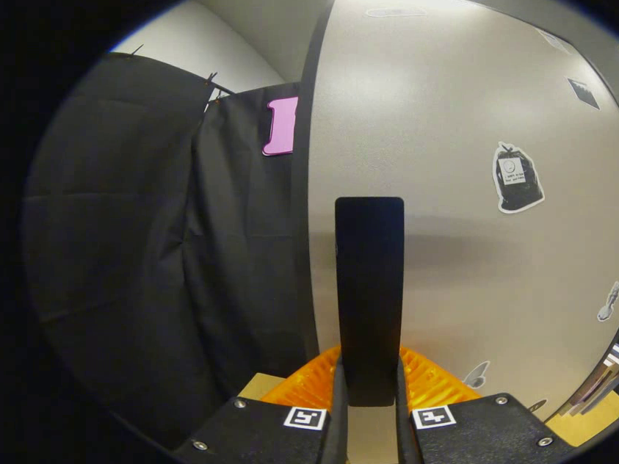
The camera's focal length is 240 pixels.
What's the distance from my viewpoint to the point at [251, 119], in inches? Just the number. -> 41.2
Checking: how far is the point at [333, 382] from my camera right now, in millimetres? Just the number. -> 95
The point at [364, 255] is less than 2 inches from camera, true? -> No.
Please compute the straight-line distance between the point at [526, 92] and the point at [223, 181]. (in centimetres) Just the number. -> 107.8
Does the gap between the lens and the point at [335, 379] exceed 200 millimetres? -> No.
